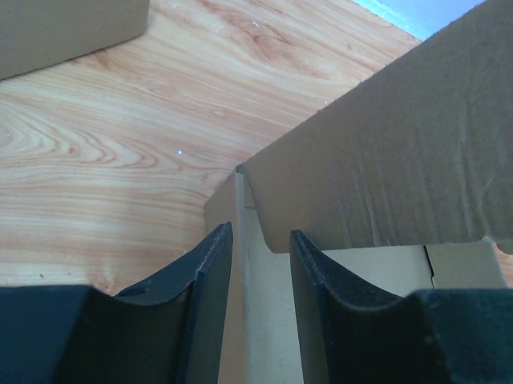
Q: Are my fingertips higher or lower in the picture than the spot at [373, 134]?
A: lower
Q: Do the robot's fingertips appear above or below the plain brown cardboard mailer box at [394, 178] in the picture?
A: below
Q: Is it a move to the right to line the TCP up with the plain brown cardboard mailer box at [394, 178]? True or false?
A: true
